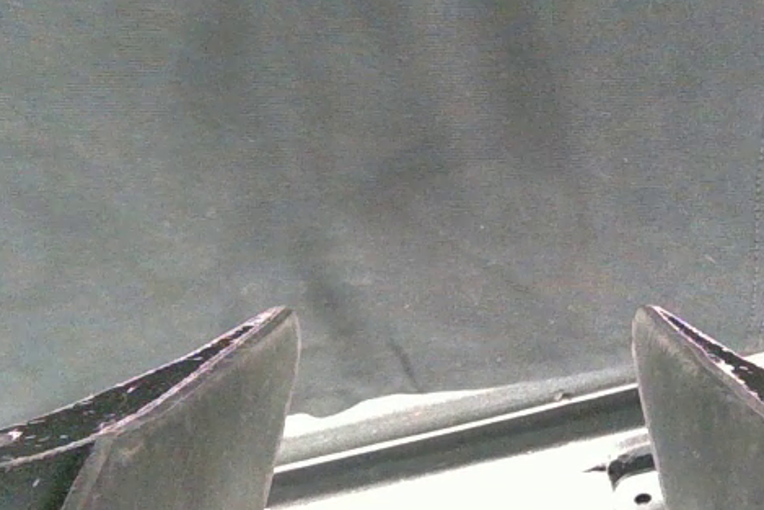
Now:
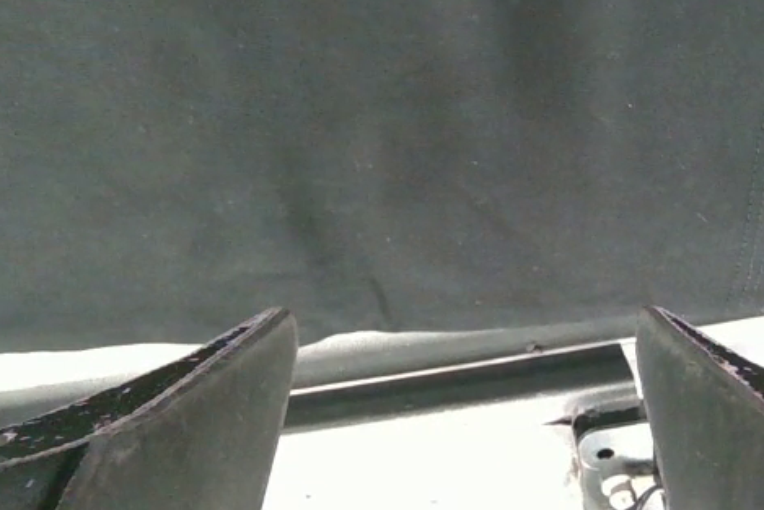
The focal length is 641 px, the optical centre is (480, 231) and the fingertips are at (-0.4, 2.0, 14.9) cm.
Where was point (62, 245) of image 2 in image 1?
[100, 337]
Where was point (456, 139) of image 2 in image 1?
[462, 206]
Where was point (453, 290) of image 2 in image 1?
[474, 350]
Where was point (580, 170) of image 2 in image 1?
[585, 224]
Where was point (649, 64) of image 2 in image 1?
[639, 119]
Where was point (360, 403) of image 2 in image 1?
[395, 464]
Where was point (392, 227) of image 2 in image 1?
[409, 294]
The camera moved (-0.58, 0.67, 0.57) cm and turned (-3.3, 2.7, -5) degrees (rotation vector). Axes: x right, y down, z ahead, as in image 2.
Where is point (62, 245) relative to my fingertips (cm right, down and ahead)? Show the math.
Same point in image 1: (100, 337)
Lens distortion: small, but there's too little parallax to triangulate reliably
Estimated depth ≈ 18.1 cm
Right of the camera ≈ -12.0 cm
Down from the camera ≈ 0.4 cm
From the fingertips = (right, down, depth) − fingertips = (-12.0, 0.4, 18.1) − (-0.4, 2.0, 14.9) = (-11.6, -1.6, 3.2) cm
Would the fingertips close on that exact spot? no
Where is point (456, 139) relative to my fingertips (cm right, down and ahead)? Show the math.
Same point in image 1: (462, 206)
Lens distortion: small
Corrected for the turn = (462, 206) rotated by (3.3, -2.7, 5) degrees = (435, 166)
Disparity in y = 166 − 139 = 27 px
Pixels from centre = 166 − 231 = -65 px
Depth = (focal length × move down − pixels from centre × move ahead) / disparity = (641 × 0.67 − (-65) × 0.57) / 27 = (429.47 − (-37.05)) / 27 = 466.52 / 27 = 17.3 cm
Right of the camera = (x − centre x) × depth / focal length = (456 − 480) × 17.3 / 641 = -0.6 cm
Down from the camera = (y − centre y) × depth / focal length = (139 − 231) × 17.3 / 641 = -2.5 cm
From the fingertips = (right, down, depth) − fingertips = (-0.6, -2.5, 17.3) − (-0.4, 2.0, 14.9) = (-0.2, -4.5, 2.4) cm
Would the fingertips close on that exact spot? no
